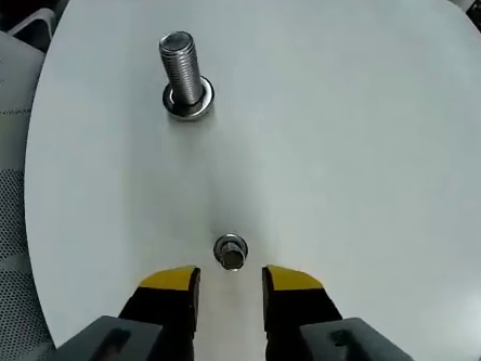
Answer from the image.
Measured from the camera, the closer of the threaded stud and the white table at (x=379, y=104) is the threaded stud.
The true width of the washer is 0.021m.
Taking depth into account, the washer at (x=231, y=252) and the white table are 0.190m apart.
